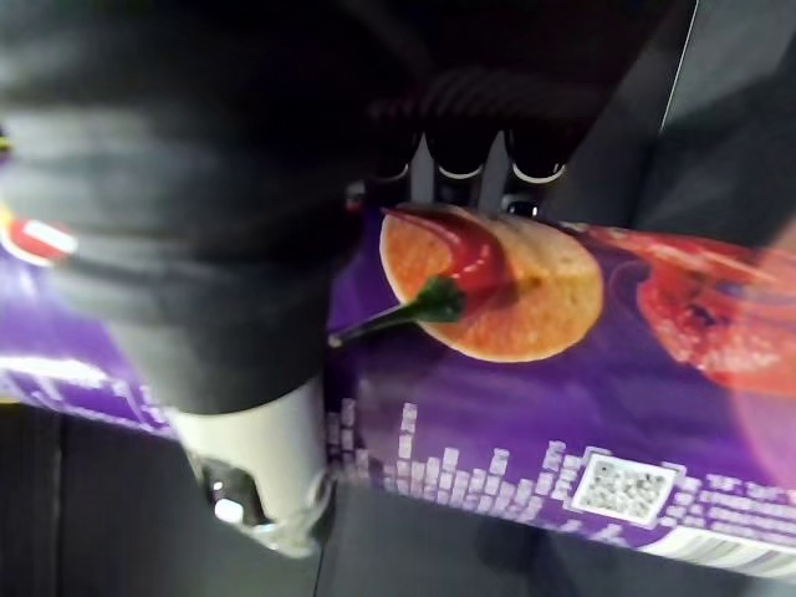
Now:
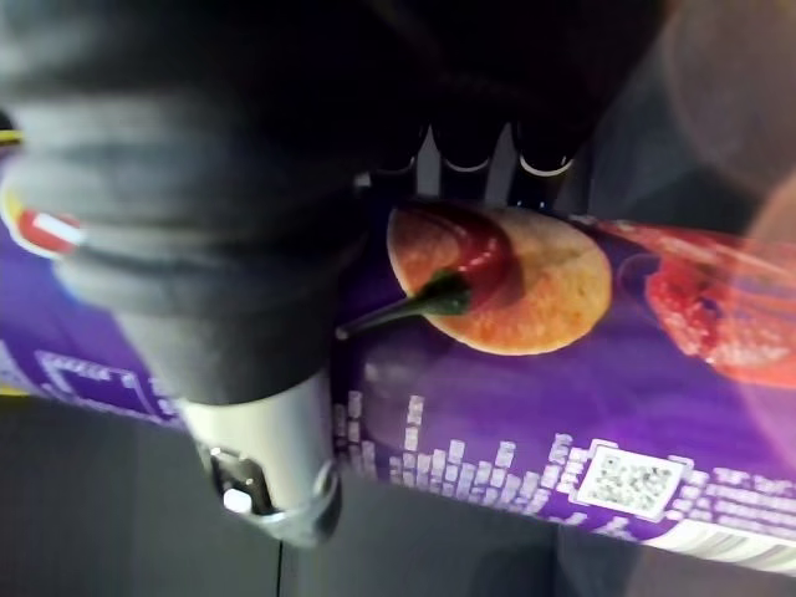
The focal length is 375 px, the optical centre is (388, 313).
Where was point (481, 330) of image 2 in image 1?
moved
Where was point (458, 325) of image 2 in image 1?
moved
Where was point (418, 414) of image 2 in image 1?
moved
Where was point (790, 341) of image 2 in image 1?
moved
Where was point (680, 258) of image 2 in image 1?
moved
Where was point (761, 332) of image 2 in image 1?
moved
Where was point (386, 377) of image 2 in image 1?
moved
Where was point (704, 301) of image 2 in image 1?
moved
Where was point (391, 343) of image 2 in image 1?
moved
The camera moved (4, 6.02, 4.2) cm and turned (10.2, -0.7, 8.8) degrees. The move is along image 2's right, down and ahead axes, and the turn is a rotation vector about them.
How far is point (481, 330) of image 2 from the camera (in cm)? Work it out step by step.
In image 1: it moved, so can't triangulate
Depth ≈ 7.7 cm
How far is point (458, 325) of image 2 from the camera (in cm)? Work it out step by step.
In image 1: it moved, so can't triangulate
Depth ≈ 7.8 cm
